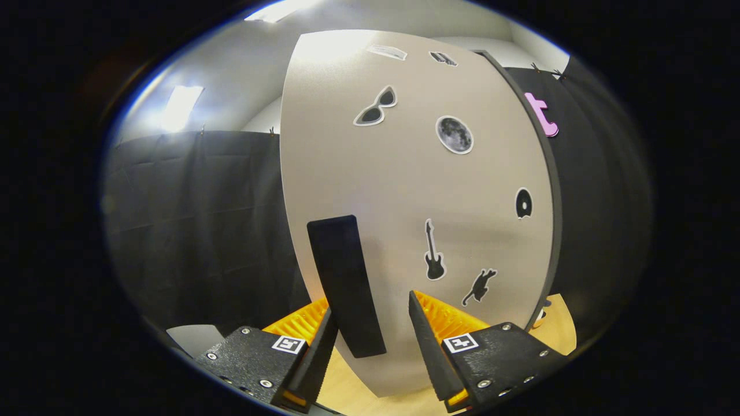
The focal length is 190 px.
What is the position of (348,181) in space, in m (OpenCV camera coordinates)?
(-0.019, -0.028, 0.133)

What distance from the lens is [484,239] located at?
0.142 metres

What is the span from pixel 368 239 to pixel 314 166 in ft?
0.241

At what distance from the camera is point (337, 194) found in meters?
0.133

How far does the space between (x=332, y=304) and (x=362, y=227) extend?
0.068 m

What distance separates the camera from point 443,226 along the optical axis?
140mm

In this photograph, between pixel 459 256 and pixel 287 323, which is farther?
pixel 459 256

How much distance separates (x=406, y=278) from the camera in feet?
0.460

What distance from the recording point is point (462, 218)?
0.140 metres

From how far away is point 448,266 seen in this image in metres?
0.142

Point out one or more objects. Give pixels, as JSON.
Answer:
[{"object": "pale wall", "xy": [267, 119]}, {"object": "light wooden floor", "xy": [359, 387]}]

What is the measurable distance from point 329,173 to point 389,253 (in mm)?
81

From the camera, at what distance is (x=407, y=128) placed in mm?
133

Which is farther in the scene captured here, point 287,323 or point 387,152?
point 387,152

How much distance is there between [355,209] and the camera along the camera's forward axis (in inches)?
5.30

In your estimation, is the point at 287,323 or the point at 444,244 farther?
the point at 444,244

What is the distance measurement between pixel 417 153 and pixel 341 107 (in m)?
0.075

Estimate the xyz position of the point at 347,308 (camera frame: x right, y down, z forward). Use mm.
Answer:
(-20, 76, 119)
